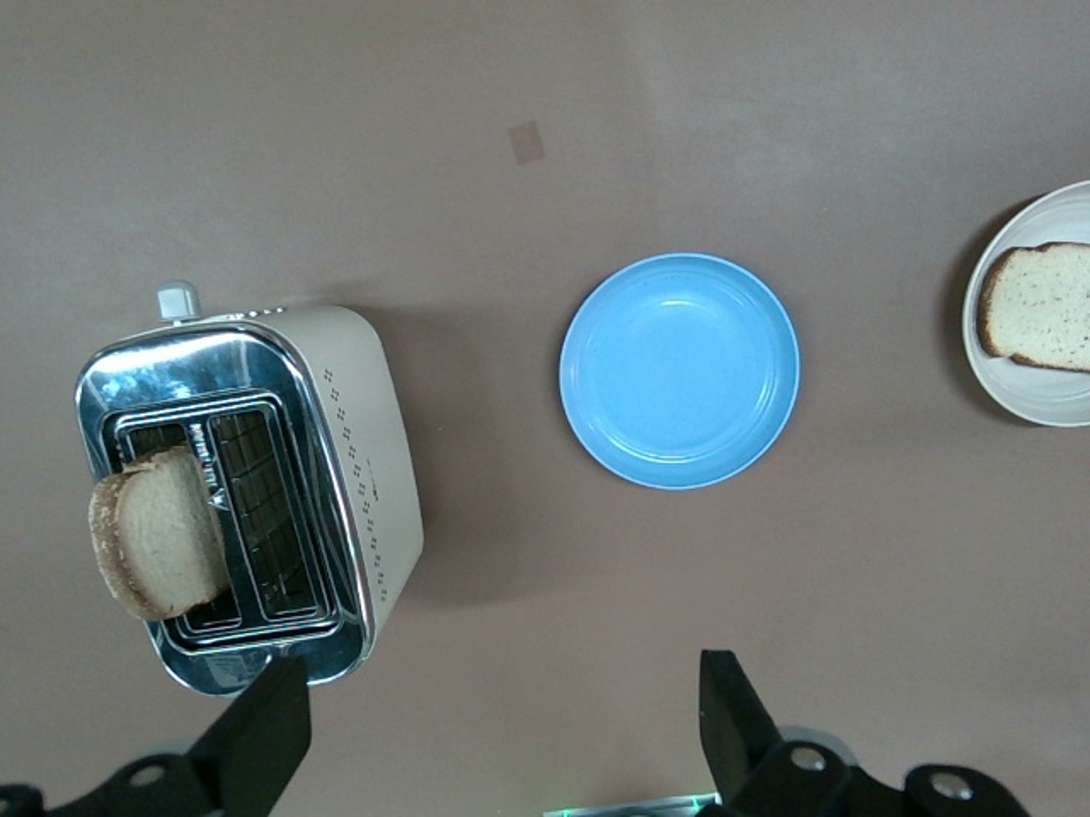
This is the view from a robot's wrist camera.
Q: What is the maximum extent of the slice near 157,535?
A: 0.10m
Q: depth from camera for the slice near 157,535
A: 0.39m
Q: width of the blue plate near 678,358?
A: 0.20m
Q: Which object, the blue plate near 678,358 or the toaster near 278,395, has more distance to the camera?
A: The blue plate
